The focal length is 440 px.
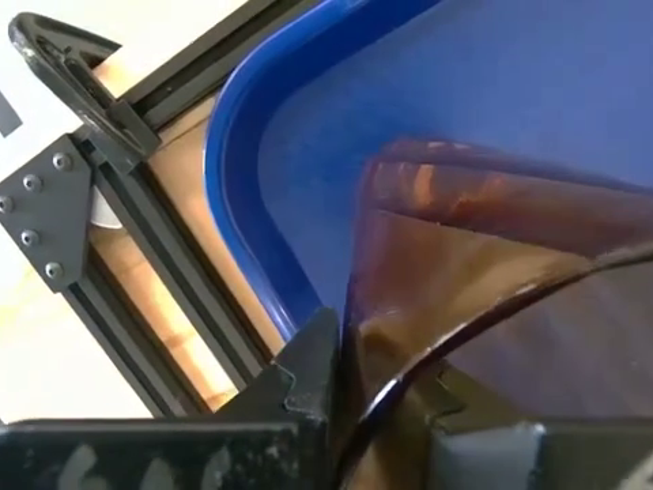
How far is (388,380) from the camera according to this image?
72mm

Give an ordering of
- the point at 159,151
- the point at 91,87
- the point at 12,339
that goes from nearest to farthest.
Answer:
the point at 91,87
the point at 159,151
the point at 12,339

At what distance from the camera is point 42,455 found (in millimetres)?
34

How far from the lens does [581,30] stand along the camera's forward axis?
0.21 m

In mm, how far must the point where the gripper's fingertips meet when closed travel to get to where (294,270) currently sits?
144

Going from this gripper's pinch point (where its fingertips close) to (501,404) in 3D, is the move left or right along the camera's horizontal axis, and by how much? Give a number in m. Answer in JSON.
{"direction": "right", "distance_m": 0.019}

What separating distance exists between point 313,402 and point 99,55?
23.3 cm

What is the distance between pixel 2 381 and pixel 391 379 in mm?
333

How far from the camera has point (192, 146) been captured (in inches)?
9.21

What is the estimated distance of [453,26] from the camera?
0.714 ft

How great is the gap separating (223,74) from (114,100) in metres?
0.06

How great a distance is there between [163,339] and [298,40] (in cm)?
18.7

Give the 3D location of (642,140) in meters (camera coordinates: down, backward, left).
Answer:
(-0.051, -0.223, -0.155)

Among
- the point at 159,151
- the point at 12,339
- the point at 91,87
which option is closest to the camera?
the point at 91,87

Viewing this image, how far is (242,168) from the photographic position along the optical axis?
0.770 ft

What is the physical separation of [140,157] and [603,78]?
0.23 metres

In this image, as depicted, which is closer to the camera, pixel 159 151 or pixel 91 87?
pixel 91 87

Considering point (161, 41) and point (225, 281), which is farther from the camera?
point (225, 281)

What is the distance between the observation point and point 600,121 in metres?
0.22

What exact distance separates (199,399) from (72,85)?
19.2 cm

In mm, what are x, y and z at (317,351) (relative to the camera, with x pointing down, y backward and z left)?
(19, -78, 2)

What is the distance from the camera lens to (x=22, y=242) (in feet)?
0.79

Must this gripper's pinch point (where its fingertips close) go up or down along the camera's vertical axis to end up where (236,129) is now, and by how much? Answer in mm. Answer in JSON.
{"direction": "up", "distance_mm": 79}

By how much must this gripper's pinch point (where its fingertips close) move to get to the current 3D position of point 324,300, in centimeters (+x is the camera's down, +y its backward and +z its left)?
(1.2, -15.0, 0.7)

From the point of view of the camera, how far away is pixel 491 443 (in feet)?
0.14

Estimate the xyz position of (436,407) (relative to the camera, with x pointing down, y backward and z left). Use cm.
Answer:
(2.2, -6.0, -1.5)
